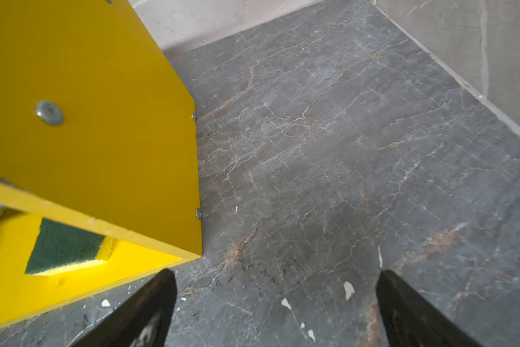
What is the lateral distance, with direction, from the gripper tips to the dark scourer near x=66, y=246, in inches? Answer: 7.2 inches to the left
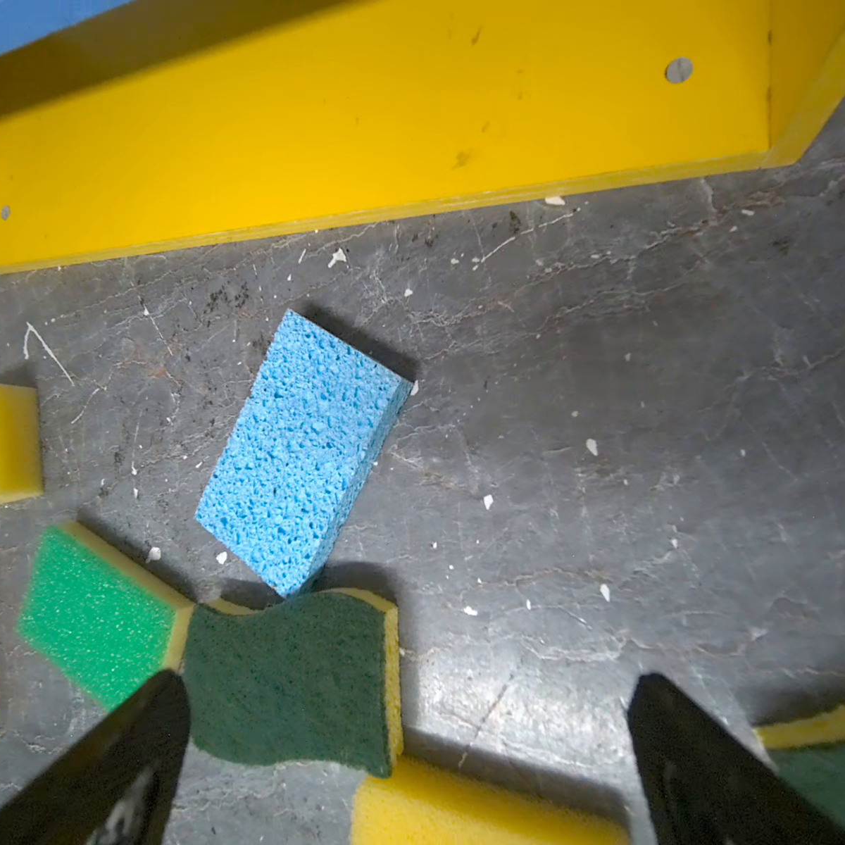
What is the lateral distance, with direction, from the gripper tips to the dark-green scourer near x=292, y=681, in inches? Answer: 2.1 inches to the left
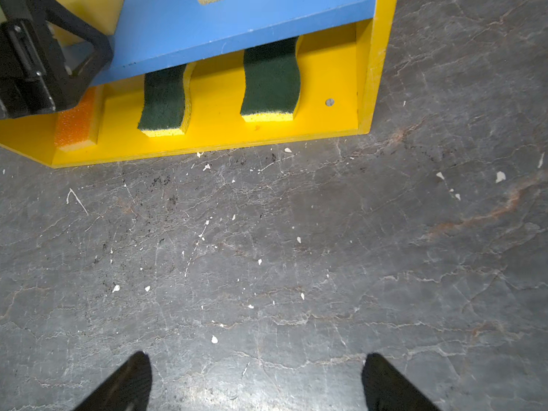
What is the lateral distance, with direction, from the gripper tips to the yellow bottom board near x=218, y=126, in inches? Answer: 1.9 inches to the left
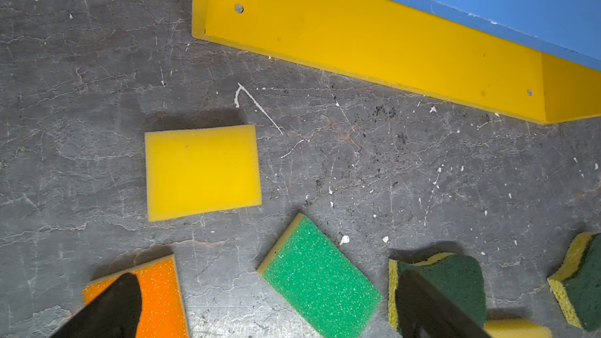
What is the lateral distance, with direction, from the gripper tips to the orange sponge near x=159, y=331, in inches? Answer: 3.5 inches to the left
